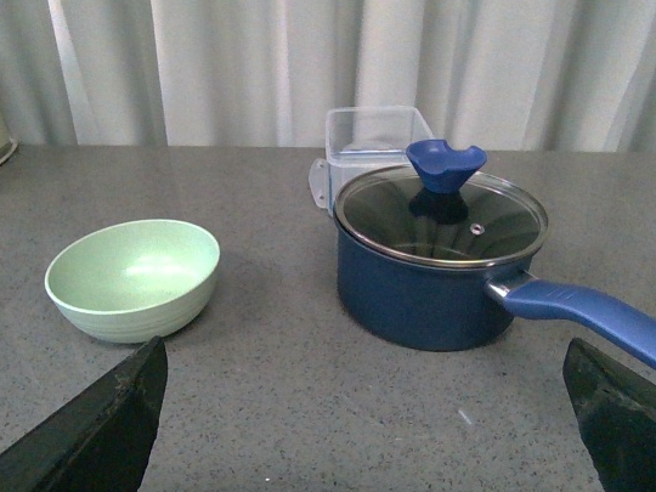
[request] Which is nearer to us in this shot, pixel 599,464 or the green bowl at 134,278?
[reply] Pixel 599,464
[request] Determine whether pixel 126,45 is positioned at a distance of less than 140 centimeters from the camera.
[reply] Yep
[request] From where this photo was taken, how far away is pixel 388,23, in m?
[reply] 0.663 meters
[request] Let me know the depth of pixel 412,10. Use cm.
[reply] 65.5 centimeters
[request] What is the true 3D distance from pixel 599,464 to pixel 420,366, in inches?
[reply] 10.9 inches
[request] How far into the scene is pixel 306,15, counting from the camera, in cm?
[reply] 66.0 centimeters
